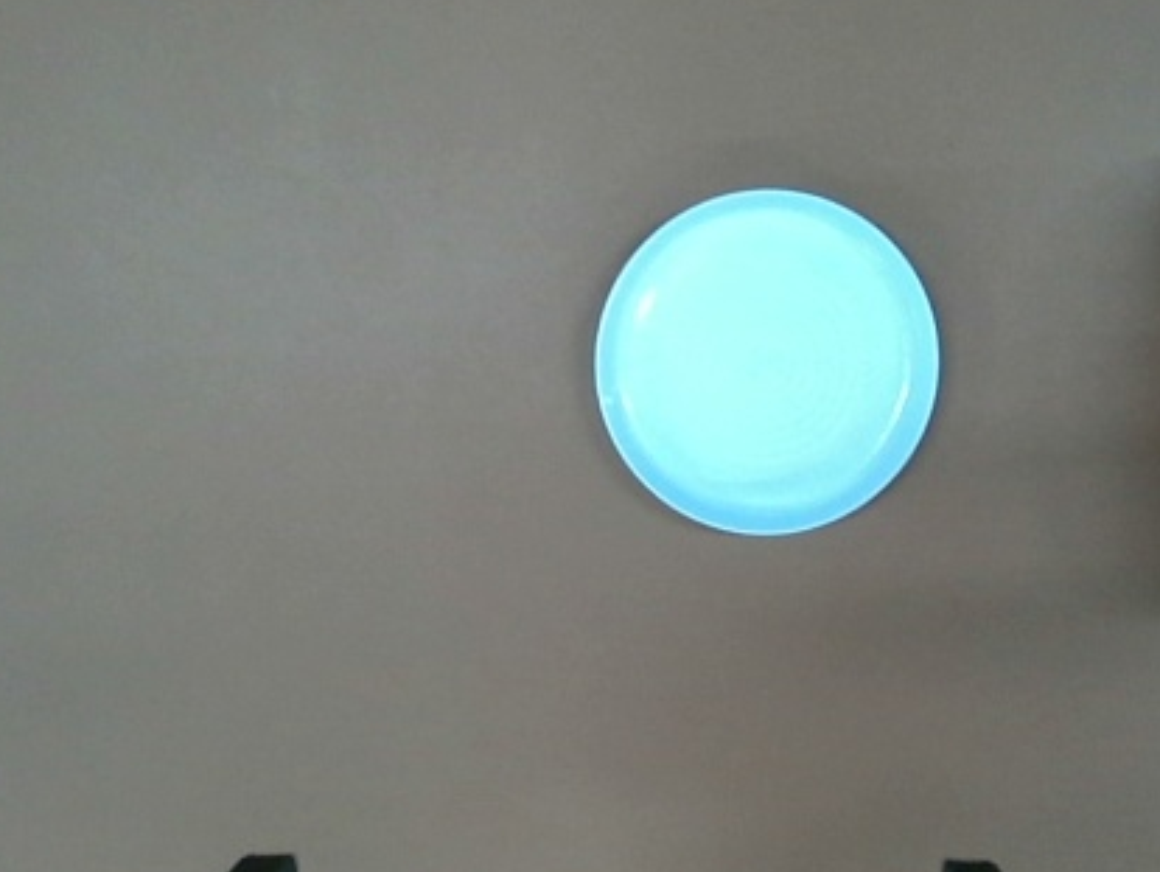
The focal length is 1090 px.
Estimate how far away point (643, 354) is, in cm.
60.2
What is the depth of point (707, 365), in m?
0.602
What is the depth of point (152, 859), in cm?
66.3
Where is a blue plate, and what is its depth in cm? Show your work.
Pixel: (769, 343)
Endpoints: (767, 192), (767, 534)
Size in pixels = 534 - 192 = 342 px
Physical size: about 18.6 cm
Depth = focal length * physical size / size in pixels = 1090 * 18.6 / 342 = 59.3 cm
